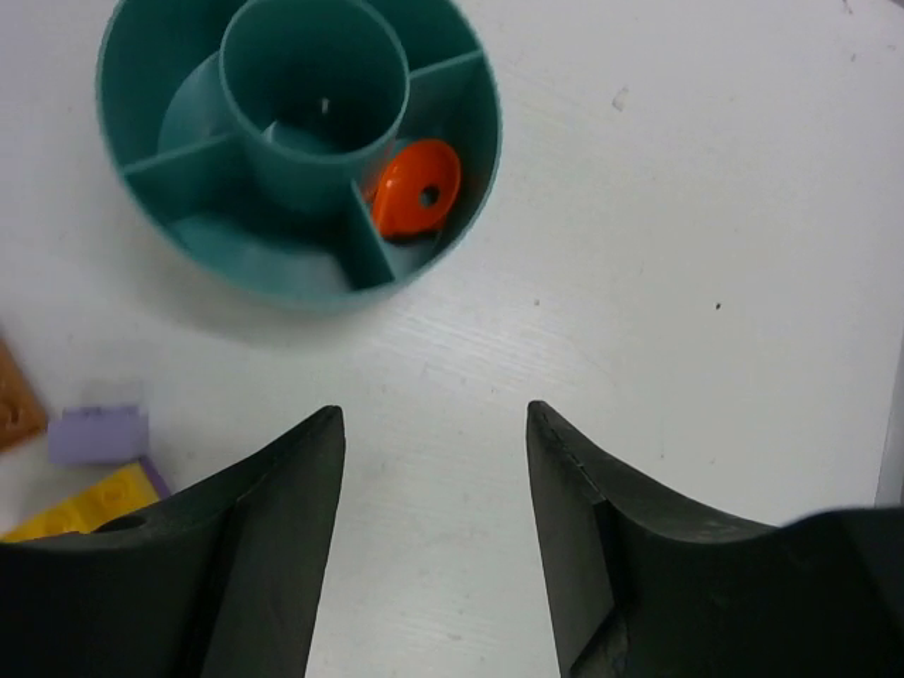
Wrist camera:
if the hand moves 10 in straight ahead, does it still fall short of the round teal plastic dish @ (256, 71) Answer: no
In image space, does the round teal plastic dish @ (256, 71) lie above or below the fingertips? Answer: above
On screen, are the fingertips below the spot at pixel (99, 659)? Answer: no
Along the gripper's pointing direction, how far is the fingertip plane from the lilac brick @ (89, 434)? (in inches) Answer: 1.7 in
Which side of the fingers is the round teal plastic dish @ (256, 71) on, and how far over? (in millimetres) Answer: left 72 mm
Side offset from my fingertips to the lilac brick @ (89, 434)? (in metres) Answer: left 0.152 m
